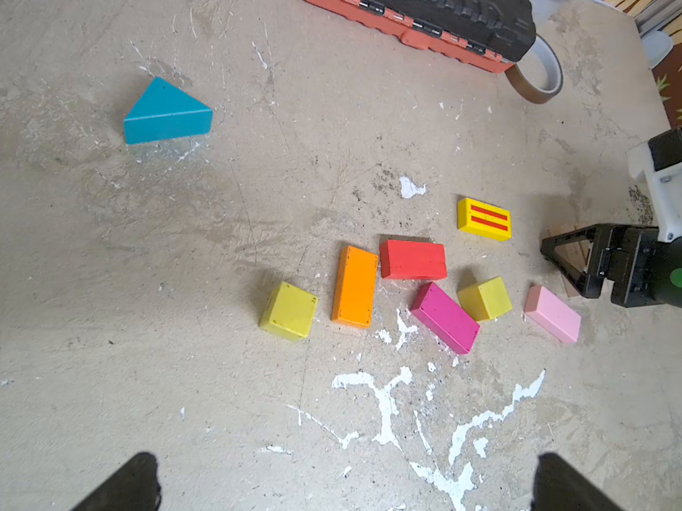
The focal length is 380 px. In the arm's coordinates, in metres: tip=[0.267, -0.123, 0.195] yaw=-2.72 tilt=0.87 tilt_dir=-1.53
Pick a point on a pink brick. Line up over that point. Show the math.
Pink brick: pixel (436, 309)
Going straight down, the gripper lands at: (228, 428)
Error right in the picture: about 0.164 m
Error up in the picture: about 0.085 m
Picture right, in the arm's axes = (cos(yaw), sin(yaw)) = (cos(-2.72), sin(-2.72)) = (-0.912, -0.409)
Picture up, in the arm's axes = (-sin(yaw), cos(yaw)) = (0.409, -0.912)
Move = error right * picture right + error up * picture up = 0.164 * (-0.912, -0.409) + 0.085 * (0.409, -0.912) = (-0.115, -0.145) m
Goal = tip + move = (0.267, -0.123) + (-0.115, -0.145) = (0.152, -0.268) m
Distance to move = sqrt((-0.115)^2 + (-0.145)^2) = 0.185 m
Already lined up (within 0.02 m)? 0.185 >= 0.02, so no
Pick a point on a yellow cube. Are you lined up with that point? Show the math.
Yellow cube: pixel (293, 306)
Going straight down, the gripper lands at: (228, 428)
Error right in the picture: about 0.032 m
Error up in the picture: about 0.074 m
Picture right, in the arm's axes = (cos(yaw), sin(yaw)) = (cos(-2.72), sin(-2.72)) = (-0.912, -0.409)
Picture up, in the arm's axes = (-sin(yaw), cos(yaw)) = (0.409, -0.912)
Move = error right * picture right + error up * picture up = 0.032 * (-0.912, -0.409) + 0.074 * (0.409, -0.912) = (0.001, -0.081) m
Goal = tip + move = (0.267, -0.123) + (0.001, -0.081) = (0.268, -0.204) m
Distance to move = sqrt(0.001^2 + (-0.081)^2) = 0.081 m
Lined up (within 0.02 m)? 0.081 >= 0.02, so no
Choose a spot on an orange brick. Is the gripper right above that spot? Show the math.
Orange brick: pixel (354, 301)
Going straight down, the gripper lands at: (228, 428)
Error right in the picture: about 0.085 m
Error up in the picture: about 0.085 m
Picture right, in the arm's axes = (cos(yaw), sin(yaw)) = (cos(-2.72), sin(-2.72)) = (-0.912, -0.409)
Picture up, in the arm's axes = (-sin(yaw), cos(yaw)) = (0.409, -0.912)
Move = error right * picture right + error up * picture up = 0.085 * (-0.912, -0.409) + 0.085 * (0.409, -0.912) = (-0.043, -0.112) m
Goal = tip + move = (0.267, -0.123) + (-0.043, -0.112) = (0.224, -0.235) m
Distance to move = sqrt((-0.043)^2 + (-0.112)^2) = 0.120 m
Lined up (within 0.02 m)? 0.120 >= 0.02, so no
